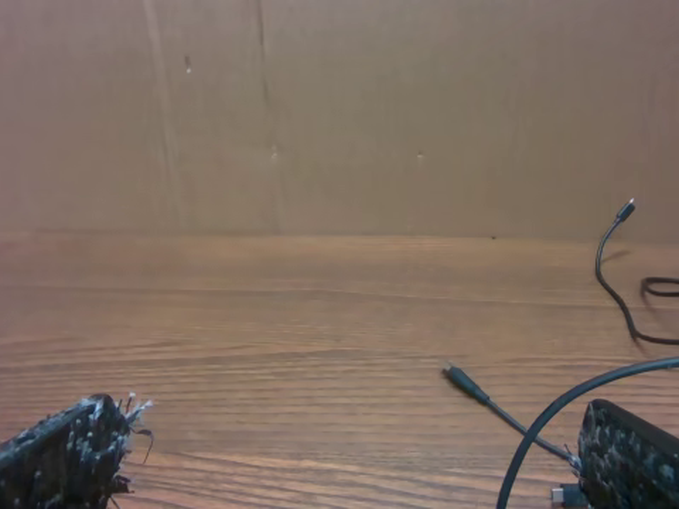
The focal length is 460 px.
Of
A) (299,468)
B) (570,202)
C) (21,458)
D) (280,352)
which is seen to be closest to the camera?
(21,458)

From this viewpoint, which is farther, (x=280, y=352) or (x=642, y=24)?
(x=642, y=24)

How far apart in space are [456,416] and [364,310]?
158 mm

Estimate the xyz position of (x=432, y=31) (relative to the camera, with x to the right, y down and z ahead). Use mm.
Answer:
(106, -255, 519)

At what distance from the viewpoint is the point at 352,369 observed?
0.39 meters

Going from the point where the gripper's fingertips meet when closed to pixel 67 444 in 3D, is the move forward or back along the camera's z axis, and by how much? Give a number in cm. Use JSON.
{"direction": "back", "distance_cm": 1.9}

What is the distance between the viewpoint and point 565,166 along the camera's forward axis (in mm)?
557

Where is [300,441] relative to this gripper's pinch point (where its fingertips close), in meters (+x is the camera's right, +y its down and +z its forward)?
(-0.031, 0.096, 0.226)

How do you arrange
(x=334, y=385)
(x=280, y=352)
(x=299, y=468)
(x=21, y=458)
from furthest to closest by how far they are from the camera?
(x=280, y=352), (x=334, y=385), (x=299, y=468), (x=21, y=458)

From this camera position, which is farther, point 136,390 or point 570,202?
point 570,202

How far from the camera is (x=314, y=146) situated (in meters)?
0.59

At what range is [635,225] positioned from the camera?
574 mm

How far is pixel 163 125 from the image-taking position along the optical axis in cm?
60.9

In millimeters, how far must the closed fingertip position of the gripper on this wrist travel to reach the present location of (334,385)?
285

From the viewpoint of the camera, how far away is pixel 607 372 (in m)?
0.36

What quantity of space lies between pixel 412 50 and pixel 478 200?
20.3 cm

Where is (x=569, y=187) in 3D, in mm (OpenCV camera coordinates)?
(291, -85, 567)

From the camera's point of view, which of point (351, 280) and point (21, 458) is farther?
point (351, 280)

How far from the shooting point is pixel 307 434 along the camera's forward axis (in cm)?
32.6

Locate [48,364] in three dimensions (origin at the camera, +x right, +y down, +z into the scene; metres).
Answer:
(-0.256, 0.097, 0.413)

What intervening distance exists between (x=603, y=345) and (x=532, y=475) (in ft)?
0.54

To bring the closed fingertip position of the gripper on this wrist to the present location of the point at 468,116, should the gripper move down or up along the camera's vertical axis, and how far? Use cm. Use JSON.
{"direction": "up", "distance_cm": 20.2}

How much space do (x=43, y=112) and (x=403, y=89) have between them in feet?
1.57

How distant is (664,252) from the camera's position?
21.35 inches

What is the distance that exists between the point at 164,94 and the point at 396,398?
47.8 centimetres

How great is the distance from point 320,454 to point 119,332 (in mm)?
251

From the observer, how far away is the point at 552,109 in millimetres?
533
